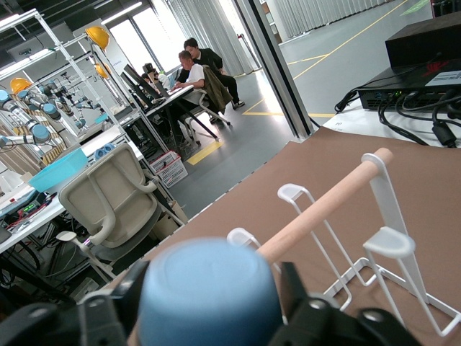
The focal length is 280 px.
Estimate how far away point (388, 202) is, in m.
0.222
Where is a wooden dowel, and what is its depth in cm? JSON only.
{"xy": [301, 226], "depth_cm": 18.7}
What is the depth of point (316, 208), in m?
0.193
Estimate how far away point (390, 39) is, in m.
0.625
